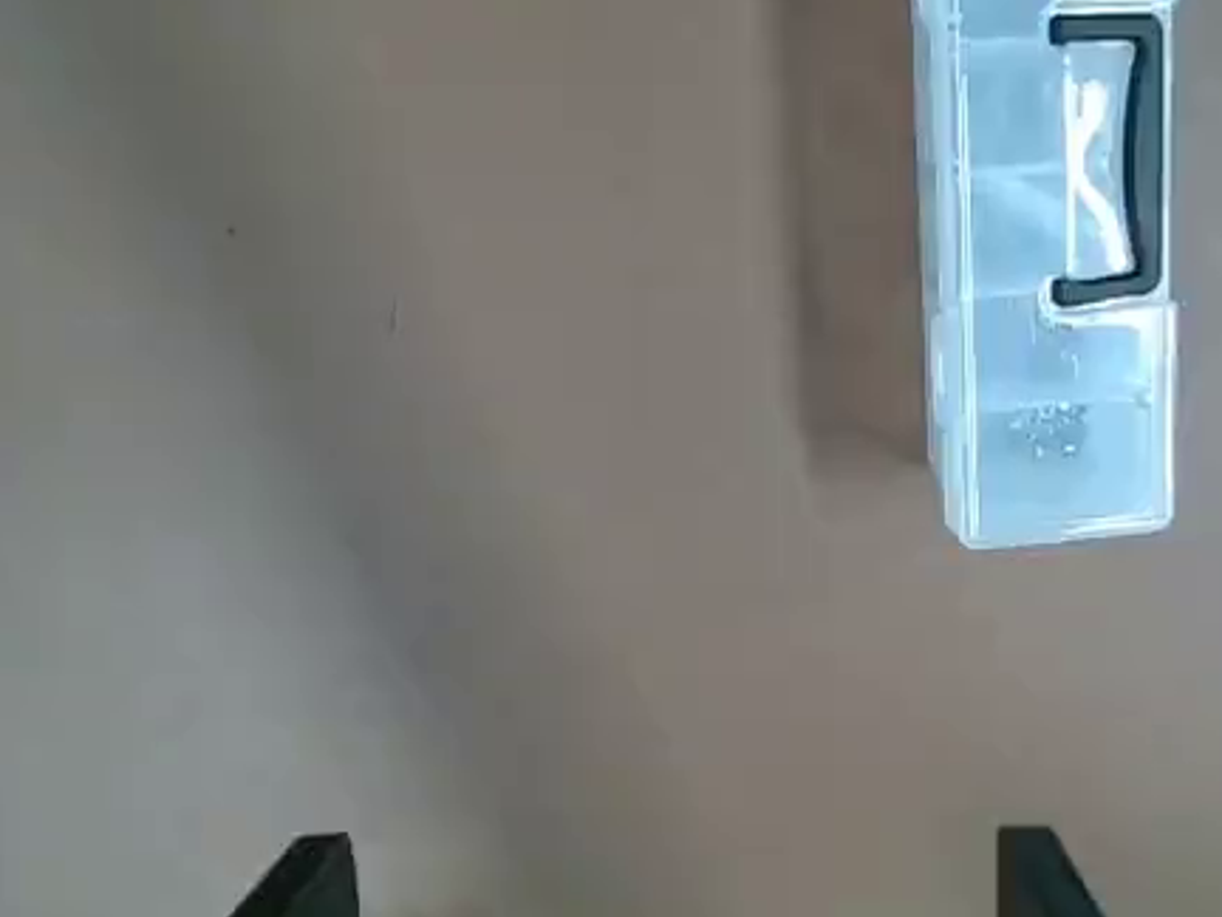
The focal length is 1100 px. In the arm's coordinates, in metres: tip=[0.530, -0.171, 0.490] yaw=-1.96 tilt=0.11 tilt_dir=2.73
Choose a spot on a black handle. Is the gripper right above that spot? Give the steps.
Black handle: at (1144, 134)
Going straight down, the gripper lands at: (737, 356)
Offset right in the image ≈ 0.183 m
Offset up in the image ≈ 0.115 m
Image right, in the arm's axes = (cos(yaw), sin(yaw)) = (cos(-1.96), sin(-1.96)) = (-0.379, -0.925)
Image up, in the arm's axes = (-sin(yaw), cos(yaw)) = (0.925, -0.379)
Move = offset right × image right + offset up × image up = 0.183 × (-0.379, -0.925) + 0.115 × (0.925, -0.379) = (0.037, -0.213) m
Goal = tip + move = (0.530, -0.171) + (0.037, -0.213) = (0.567, -0.384) m
Distance to move = √(0.037² + (-0.213)²) = 0.216 m
Lined up (within 0.02 m)? 0.216 ≥ 0.02, so no
